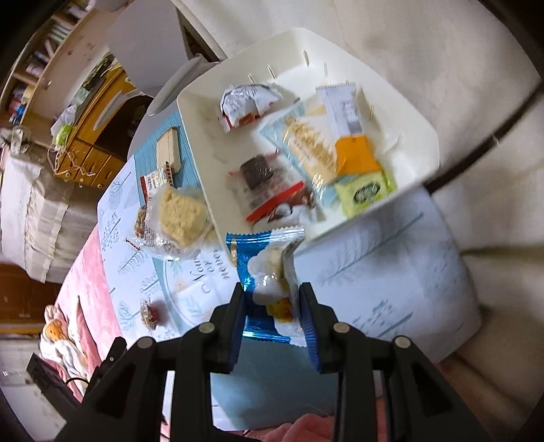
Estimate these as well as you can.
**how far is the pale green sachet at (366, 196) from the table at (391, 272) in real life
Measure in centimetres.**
~9.6 cm

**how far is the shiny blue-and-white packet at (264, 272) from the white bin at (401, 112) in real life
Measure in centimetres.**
~22.4 cm

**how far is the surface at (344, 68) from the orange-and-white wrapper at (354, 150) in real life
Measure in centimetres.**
~14.3 cm

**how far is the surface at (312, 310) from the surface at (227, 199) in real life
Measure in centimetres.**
~18.7 cm

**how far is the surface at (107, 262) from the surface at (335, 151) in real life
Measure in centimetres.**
~55.6 cm

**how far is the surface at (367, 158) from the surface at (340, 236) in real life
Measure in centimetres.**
~9.8 cm

